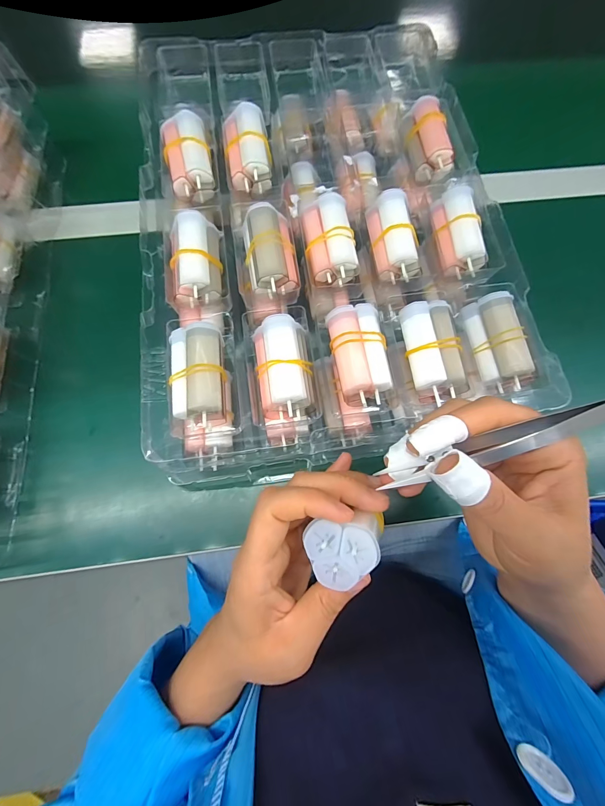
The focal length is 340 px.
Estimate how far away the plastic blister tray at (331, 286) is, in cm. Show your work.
Edge pixels: (288, 31), (285, 480)
True span ≈ 38.7 cm
Span in the image = √((288 - 285)² + (480 - 31)²) = 449 px
Distance = focal length · true span / span in the image = 340 · 38.7 / 449 = 29.3 cm
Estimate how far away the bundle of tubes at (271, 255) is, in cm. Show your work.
Edge pixels: (263, 202), (276, 294)
True span ≈ 7.1 cm
Span in the image = √((276 - 263)² + (294 - 202)²) = 93 px
Distance = focal length · true span / span in the image = 340 · 7.1 / 93 = 26.0 cm
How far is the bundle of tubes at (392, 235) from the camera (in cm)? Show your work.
Edge pixels: (388, 189), (406, 282)
True span ≈ 7.3 cm
Span in the image = √((406 - 388)² + (282 - 189)²) = 95 px
Distance = focal length · true span / span in the image = 340 · 7.3 / 95 = 26.1 cm
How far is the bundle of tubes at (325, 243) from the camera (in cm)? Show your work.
Edge pixels: (324, 191), (339, 286)
True span ≈ 7.4 cm
Span in the image = √((339 - 324)² + (286 - 191)²) = 96 px
Distance = focal length · true span / span in the image = 340 · 7.4 / 96 = 26.2 cm
